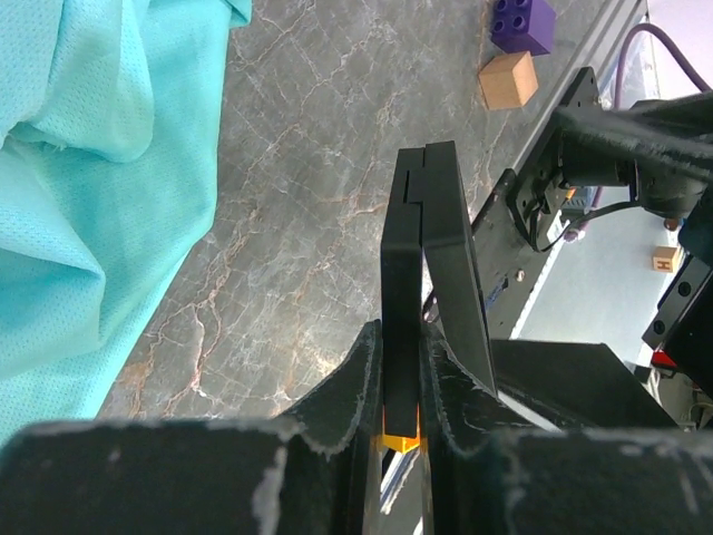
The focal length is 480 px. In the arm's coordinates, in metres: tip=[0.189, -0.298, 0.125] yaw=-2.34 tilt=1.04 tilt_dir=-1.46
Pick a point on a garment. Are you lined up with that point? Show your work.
Garment: pixel (77, 83)
Going straight down, the gripper lands at: (221, 284)
Offset right in the picture ≈ -0.065 m
Offset up in the picture ≈ 0.074 m
Picture right, in the arm's axes = (cos(yaw), sin(yaw)) = (cos(-2.34), sin(-2.34)) = (-0.696, -0.718)
Picture up, in the arm's axes = (-sin(yaw), cos(yaw)) = (0.718, -0.696)
Move = offset right × picture right + offset up × picture up = -0.065 × (-0.696, -0.718) + 0.074 × (0.718, -0.696) = (0.098, -0.005) m
Goal = tip + move = (0.189, -0.298) + (0.098, -0.005) = (0.287, -0.303) m
Distance to move = √(0.098² + (-0.005)²) = 0.098 m
Lined up (within 0.02 m)? 0.098 ≥ 0.02, so no
